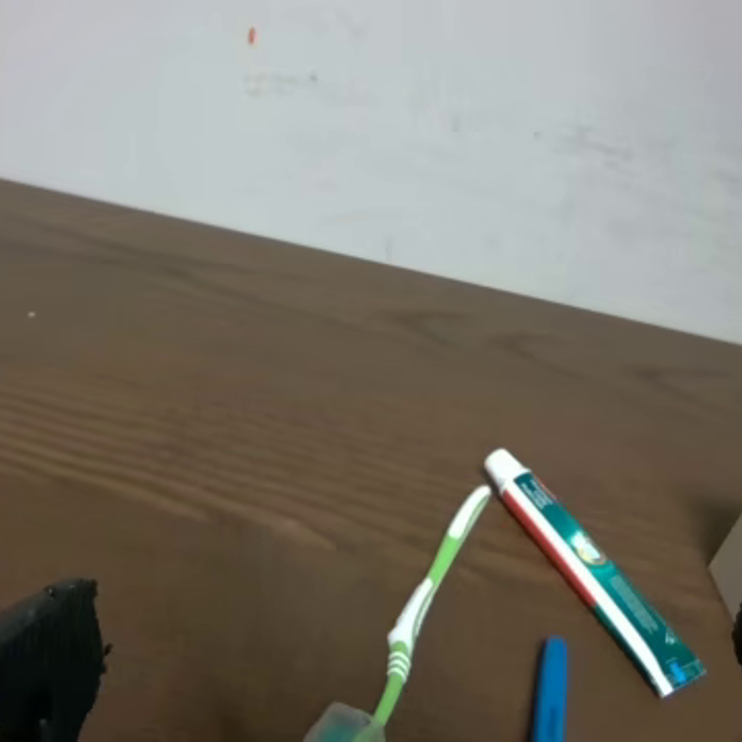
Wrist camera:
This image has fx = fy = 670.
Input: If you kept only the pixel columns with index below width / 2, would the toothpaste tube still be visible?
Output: No.
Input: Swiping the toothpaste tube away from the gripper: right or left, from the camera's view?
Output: Right.
